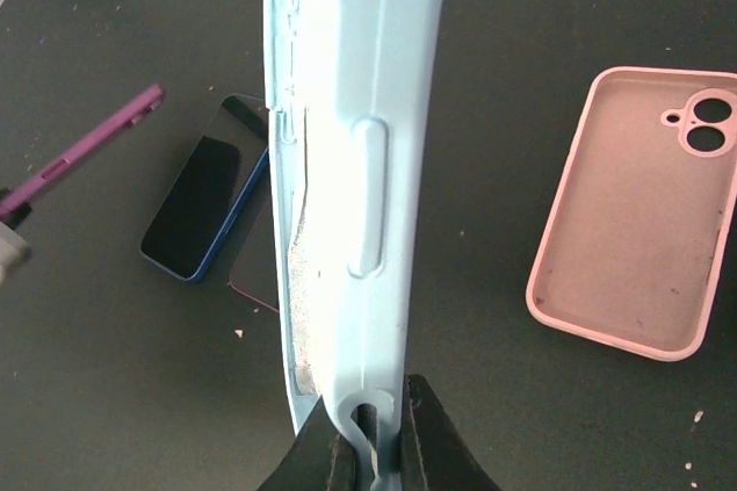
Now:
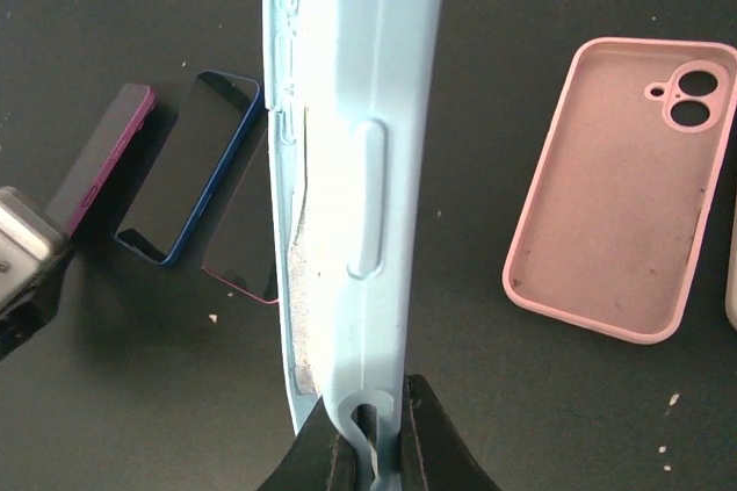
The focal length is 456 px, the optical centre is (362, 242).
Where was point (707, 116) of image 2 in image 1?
[722, 142]
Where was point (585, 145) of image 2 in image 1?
[604, 169]
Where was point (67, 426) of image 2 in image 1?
[92, 438]
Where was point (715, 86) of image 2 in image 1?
[729, 113]
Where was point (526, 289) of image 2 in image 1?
[549, 307]
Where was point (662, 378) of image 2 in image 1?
[686, 396]
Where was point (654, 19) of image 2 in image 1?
[668, 49]
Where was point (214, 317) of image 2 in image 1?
[239, 332]
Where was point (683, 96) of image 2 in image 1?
[698, 123]
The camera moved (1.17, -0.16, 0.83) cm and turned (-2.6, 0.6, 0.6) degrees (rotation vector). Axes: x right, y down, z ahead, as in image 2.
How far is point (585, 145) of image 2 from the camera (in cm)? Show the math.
Match in image 1: (604, 169)
Lens distortion: small
Corrected for the turn = (604, 169) rotated by (2.6, -0.6, -0.6) degrees = (599, 146)
Parallax in x = 599 - 585 = 14 px
Pixels from centre = 599 - 362 = 237 px
Depth = (focal length * move right - pixels from centre * move ahead) / parallax = (456 * 1.17 - 237 * 0.83) / 14 = (533.52 - 196.71) / 14 = 336.81 / 14 = 24.1 cm
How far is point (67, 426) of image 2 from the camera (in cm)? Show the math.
Match in image 1: (92, 438)
Lens distortion: small
Corrected for the turn = (92, 438) rotated by (2.6, -0.6, -0.6) degrees = (92, 418)
Parallax in x = 92 - 67 = 25 px
Pixels from centre = 92 - 362 = -270 px
Depth = (focal length * move right - pixels from centre * move ahead) / parallax = (456 * 1.17 - (-270) * 0.83) / 25 = (533.52 - (-224.1)) / 25 = 757.62 / 25 = 30.3 cm
